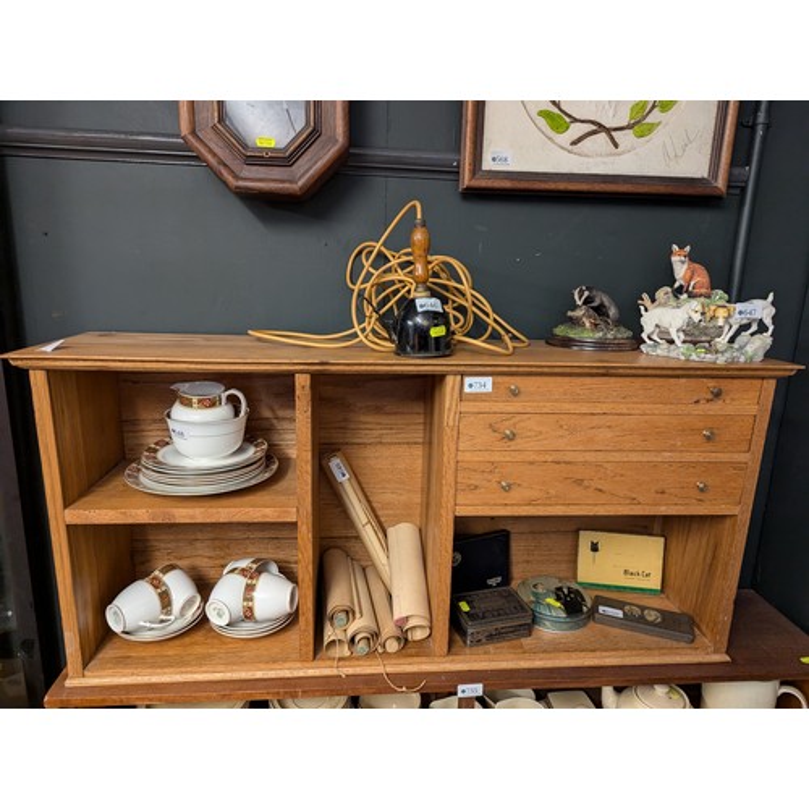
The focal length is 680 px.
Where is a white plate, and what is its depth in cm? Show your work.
Position in the image: (198, 489)
Endpoints: (130, 484), (275, 471)
Size in pixels = √((275 − 130)² + (484 − 471)²) = 146 px
True size ≈ 22.5 cm
Depth = focal length × true size / size in pixels = 680 × 22.5 / 146 = 104.8 cm
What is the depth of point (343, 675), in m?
1.052
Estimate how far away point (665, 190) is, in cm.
115.4
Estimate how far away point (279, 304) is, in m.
1.173
